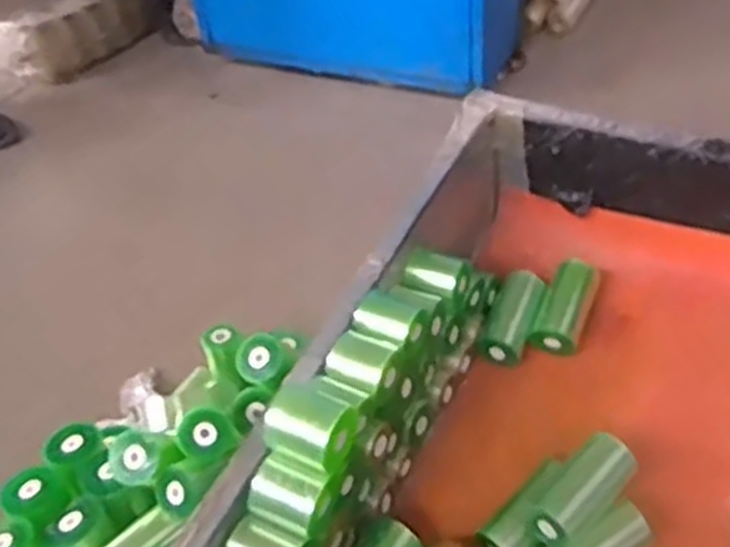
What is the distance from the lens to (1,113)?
1853mm

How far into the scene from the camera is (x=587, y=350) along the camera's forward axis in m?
1.086

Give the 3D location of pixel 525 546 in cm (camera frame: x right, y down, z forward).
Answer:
(16.9, 28.7, 91.3)

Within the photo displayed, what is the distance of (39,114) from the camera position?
1.850 m

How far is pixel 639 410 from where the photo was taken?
1.049 metres

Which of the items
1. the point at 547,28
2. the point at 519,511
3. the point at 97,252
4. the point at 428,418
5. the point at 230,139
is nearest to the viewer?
the point at 519,511

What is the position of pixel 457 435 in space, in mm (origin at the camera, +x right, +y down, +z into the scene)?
(112, 195, 1055)

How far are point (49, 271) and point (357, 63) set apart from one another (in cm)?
70.5

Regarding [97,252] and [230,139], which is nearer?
[97,252]

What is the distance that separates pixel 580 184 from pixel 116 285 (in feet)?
2.669

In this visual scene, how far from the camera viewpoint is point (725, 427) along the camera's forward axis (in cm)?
101.4

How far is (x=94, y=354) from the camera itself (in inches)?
56.15

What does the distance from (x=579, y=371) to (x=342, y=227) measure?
654 mm

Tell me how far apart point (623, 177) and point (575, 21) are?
0.970 metres

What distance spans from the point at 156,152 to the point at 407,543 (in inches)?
42.57

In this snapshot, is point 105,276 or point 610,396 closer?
point 610,396

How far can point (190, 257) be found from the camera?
159.1 cm

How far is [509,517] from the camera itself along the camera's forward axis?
0.922 m

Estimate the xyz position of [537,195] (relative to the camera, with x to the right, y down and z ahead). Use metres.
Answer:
(0.242, -0.110, 1.214)

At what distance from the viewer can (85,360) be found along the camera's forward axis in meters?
1.414

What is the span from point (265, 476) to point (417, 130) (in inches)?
39.08

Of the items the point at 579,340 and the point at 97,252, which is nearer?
the point at 579,340

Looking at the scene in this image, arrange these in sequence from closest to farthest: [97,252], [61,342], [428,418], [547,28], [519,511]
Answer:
[519,511]
[428,418]
[61,342]
[97,252]
[547,28]
